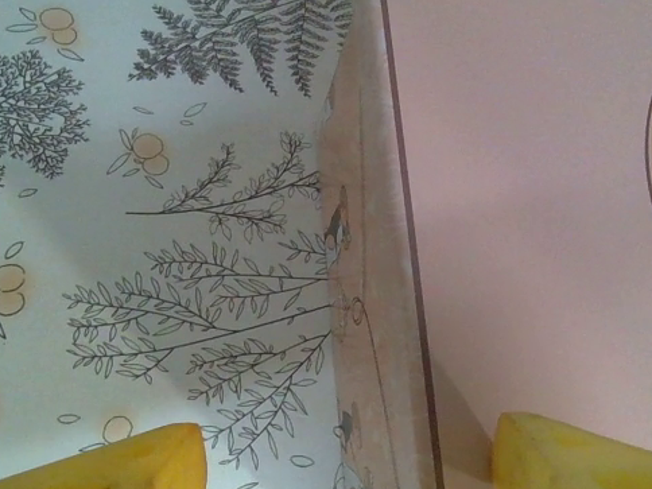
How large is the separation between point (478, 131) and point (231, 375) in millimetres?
109

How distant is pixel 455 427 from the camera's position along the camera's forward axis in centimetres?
9.3

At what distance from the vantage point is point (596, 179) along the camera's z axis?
0.364 ft

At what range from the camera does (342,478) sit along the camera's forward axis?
16.6 centimetres

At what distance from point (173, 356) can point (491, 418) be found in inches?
4.26

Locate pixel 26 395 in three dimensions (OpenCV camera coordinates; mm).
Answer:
(-90, 45, 158)

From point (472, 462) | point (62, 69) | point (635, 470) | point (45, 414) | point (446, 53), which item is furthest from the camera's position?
point (62, 69)

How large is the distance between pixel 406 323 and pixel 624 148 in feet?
0.212

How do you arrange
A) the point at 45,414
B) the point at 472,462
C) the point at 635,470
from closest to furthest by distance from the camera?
the point at 635,470 → the point at 472,462 → the point at 45,414

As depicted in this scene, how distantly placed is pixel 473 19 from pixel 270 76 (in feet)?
0.336

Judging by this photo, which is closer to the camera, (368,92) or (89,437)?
(368,92)

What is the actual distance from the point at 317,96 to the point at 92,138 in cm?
8.3

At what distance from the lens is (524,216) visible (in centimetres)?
10.6

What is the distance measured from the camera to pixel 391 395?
10.8 cm

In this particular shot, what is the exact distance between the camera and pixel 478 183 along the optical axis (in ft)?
0.350

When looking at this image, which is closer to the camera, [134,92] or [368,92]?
[368,92]

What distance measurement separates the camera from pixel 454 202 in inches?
4.13

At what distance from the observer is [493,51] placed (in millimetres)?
116

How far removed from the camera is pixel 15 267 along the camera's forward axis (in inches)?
6.59

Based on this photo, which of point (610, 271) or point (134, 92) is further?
point (134, 92)

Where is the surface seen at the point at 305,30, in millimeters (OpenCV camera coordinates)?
(-8, -86, 212)

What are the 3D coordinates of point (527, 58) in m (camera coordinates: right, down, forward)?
(0.045, -0.042, 0.117)

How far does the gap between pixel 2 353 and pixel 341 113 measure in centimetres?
12.5
